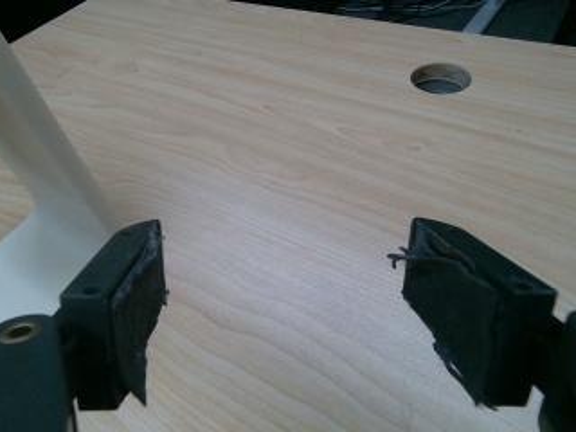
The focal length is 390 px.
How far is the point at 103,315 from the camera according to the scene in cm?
6.4

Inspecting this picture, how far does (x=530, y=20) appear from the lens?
162.2cm

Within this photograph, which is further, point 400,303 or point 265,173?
point 265,173

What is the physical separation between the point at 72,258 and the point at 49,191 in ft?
0.161

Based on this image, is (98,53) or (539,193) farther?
(98,53)

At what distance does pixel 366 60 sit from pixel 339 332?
27.6cm

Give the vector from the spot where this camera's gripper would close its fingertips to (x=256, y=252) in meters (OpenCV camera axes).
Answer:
(-0.019, 0.015, 0.140)

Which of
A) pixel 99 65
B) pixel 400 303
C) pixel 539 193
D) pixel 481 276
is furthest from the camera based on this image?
pixel 99 65

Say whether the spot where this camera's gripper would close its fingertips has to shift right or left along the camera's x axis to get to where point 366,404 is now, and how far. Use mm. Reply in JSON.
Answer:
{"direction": "right", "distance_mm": 39}

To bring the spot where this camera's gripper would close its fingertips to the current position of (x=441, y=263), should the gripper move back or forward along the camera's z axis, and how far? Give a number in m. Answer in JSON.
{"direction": "back", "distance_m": 0.026}

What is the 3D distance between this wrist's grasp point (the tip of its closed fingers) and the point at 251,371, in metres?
0.119

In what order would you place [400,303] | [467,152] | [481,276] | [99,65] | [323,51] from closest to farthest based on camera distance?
1. [481,276]
2. [400,303]
3. [467,152]
4. [323,51]
5. [99,65]

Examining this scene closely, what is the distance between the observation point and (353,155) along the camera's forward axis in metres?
0.301

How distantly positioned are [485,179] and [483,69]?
0.137 metres

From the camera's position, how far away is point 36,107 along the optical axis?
0.161 meters

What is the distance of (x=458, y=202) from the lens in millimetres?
265

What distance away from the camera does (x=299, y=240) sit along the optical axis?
256 mm

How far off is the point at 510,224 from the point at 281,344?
157 millimetres

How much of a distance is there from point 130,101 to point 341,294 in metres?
0.291

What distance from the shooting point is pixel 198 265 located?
0.249 meters

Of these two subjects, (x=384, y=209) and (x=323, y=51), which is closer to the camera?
(x=384, y=209)

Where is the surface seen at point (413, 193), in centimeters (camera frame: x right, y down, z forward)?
(8.4, -1.5, 27.3)

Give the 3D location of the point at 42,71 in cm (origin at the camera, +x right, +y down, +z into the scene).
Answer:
(-29.8, -17.7, 44.6)

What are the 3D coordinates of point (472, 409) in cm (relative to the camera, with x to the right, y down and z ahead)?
(8.4, 8.9, 18.7)

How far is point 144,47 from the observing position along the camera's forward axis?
451 mm

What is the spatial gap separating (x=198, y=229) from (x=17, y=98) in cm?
14.0

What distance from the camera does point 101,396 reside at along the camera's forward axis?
0.221 feet
